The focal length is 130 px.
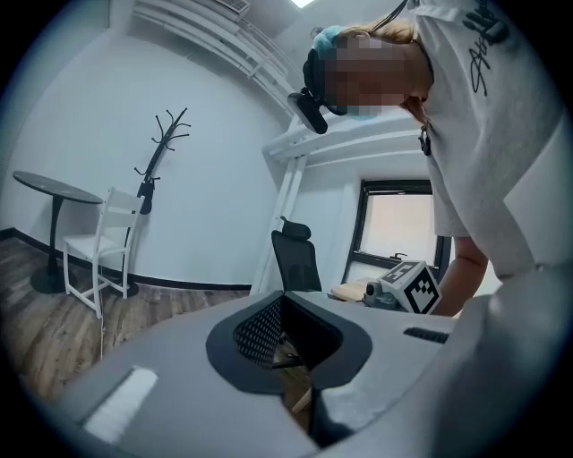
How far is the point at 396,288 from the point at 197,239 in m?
1.618

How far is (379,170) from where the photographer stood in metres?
1.181

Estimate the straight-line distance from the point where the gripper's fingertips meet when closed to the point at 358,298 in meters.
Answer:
0.413

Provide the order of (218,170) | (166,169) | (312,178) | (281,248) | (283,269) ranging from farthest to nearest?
1. (312,178)
2. (218,170)
3. (166,169)
4. (281,248)
5. (283,269)

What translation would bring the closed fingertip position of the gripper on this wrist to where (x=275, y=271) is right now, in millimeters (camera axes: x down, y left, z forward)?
(538, 124, 1530)

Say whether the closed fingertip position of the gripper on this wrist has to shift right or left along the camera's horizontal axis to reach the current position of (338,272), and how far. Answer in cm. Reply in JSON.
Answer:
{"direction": "right", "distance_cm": 52.8}

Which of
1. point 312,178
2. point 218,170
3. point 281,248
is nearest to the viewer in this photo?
point 281,248

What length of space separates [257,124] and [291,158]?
71.2 cm

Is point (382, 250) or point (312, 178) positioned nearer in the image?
point (382, 250)

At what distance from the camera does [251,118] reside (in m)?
1.554

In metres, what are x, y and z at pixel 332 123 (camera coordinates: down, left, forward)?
(-0.922, -0.439, 1.029)

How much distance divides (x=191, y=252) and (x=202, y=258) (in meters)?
0.146

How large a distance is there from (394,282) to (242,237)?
1.698 m

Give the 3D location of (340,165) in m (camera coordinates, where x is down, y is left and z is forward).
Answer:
(-0.688, -0.656, 1.443)

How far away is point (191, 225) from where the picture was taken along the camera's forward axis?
4.157 feet

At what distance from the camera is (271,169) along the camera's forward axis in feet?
6.243

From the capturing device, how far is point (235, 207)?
5.247 feet

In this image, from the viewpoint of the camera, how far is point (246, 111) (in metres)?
1.489

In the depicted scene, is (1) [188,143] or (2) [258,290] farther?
(2) [258,290]

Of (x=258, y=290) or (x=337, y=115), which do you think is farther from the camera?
(x=258, y=290)

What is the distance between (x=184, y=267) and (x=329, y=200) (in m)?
1.756

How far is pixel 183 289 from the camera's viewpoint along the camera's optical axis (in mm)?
1231

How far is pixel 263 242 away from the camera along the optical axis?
6.311 ft

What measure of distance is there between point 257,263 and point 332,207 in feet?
4.149

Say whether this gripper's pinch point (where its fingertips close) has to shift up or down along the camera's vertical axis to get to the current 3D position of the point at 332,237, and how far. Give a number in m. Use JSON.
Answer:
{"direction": "down", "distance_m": 0.076}

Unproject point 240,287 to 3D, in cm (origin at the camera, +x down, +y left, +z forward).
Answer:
(87.6, 61.1, 172.3)

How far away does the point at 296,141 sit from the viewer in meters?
1.497
